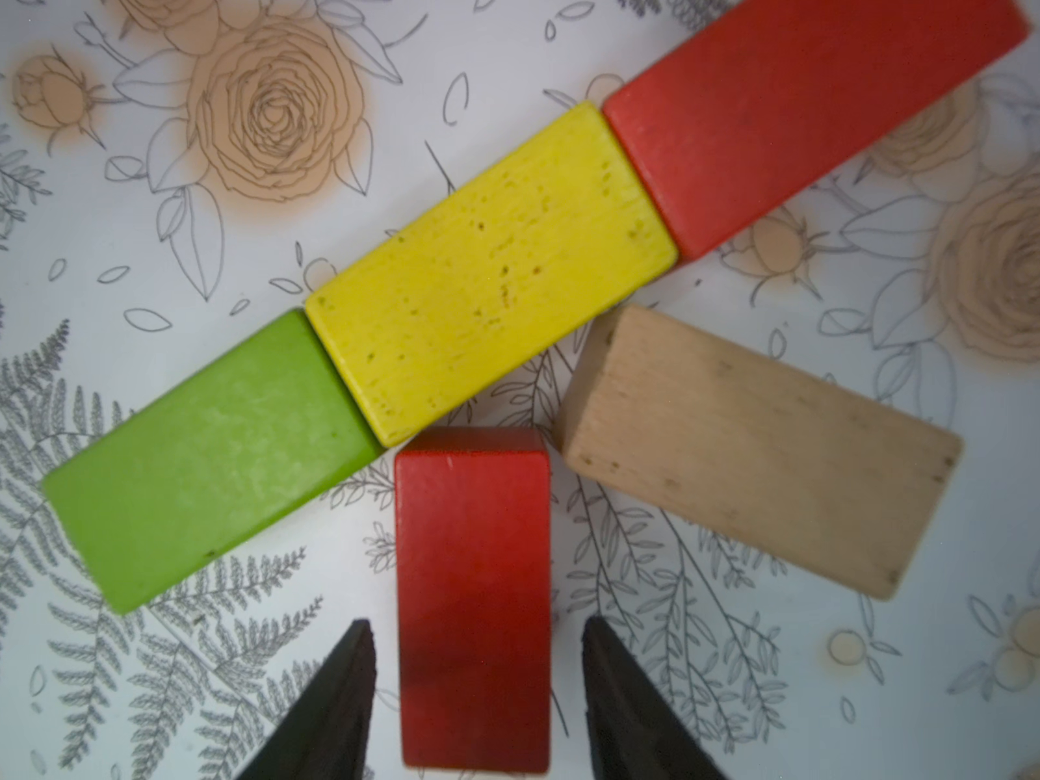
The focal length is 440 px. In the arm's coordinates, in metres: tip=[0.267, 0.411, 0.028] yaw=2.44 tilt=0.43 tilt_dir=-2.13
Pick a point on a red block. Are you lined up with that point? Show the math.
Red block: at (474, 541)
Where the gripper would land: (474, 641)
Error right in the picture ≈ 0.001 m
Error up in the picture ≈ 0.026 m
Picture right, in the arm's axes = (cos(yaw), sin(yaw)) = (cos(2.44), sin(2.44)) = (-0.764, 0.645)
Picture up, in the arm's axes = (-sin(yaw), cos(yaw)) = (-0.645, -0.764)
Move = error right × picture right + error up × picture up = 0.001 × (-0.764, 0.645) + 0.026 × (-0.645, -0.764) = (-0.018, -0.019) m
New position = tip + move = (0.267, 0.411) + (-0.018, -0.019) = (0.249, 0.392) m
Distance to move = √((-0.018)² + (-0.019)²) = 0.026 m
Lined up (within 0.02 m)? 0.026 ≥ 0.02, so no
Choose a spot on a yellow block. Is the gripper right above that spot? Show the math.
Yellow block: at (490, 271)
Where the gripper would land: (474, 641)
Error right in the picture ≈ 0.004 m
Error up in the picture ≈ 0.071 m
Picture right, in the arm's axes = (cos(yaw), sin(yaw)) = (cos(2.44), sin(2.44)) = (-0.764, 0.645)
Picture up, in the arm's axes = (-sin(yaw), cos(yaw)) = (-0.645, -0.764)
Move = error right × picture right + error up × picture up = 0.004 × (-0.764, 0.645) + 0.071 × (-0.645, -0.764) = (-0.049, -0.052) m
New position = tip + move = (0.267, 0.411) + (-0.049, -0.052) = (0.218, 0.359) m
Distance to move = √((-0.049)² + (-0.052)²) = 0.071 m
Lined up (within 0.02 m)? 0.071 ≥ 0.02, so no
